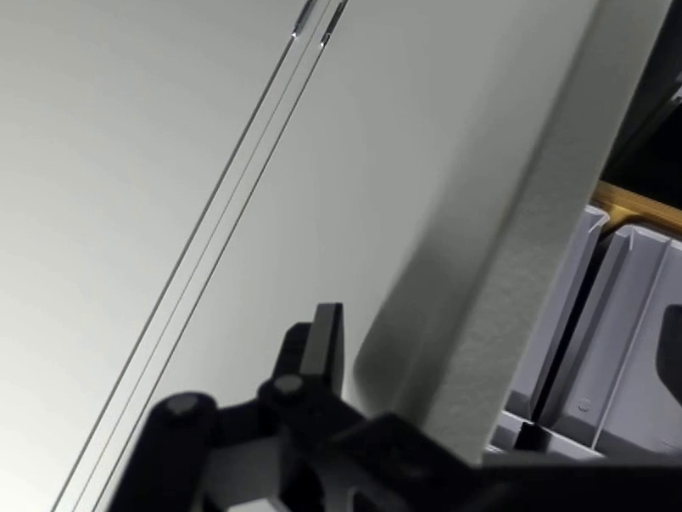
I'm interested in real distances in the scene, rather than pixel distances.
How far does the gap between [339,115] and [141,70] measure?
277 mm

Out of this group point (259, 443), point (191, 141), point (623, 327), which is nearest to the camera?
point (259, 443)

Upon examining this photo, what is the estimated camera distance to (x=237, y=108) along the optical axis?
0.759 metres

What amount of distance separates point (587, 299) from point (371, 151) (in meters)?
0.330

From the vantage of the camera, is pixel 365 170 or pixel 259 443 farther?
pixel 365 170

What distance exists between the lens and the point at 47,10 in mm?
832

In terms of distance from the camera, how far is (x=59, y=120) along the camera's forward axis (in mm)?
796

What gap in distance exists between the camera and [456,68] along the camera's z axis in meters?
0.716

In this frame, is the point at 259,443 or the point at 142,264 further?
the point at 142,264

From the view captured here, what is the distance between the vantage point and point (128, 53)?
0.799m

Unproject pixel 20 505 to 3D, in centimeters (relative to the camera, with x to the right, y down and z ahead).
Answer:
(-36.9, 29.0, 70.7)

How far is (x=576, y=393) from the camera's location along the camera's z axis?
671 mm

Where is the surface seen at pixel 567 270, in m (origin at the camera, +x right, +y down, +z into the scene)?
(0.277, 0.018, 0.688)

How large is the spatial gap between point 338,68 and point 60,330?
47.5 centimetres

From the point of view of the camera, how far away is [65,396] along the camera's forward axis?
0.724m

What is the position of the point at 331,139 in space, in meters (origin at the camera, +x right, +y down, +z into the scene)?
(-0.011, -0.146, 0.729)

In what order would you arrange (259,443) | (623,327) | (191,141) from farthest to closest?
(191,141)
(623,327)
(259,443)

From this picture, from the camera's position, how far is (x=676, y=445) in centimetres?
63.3

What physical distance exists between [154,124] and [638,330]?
2.152ft

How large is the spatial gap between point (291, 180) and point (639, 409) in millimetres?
494

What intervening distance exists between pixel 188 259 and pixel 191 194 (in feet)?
0.271

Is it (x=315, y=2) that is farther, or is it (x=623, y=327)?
(x=315, y=2)

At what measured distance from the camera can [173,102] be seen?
775 mm
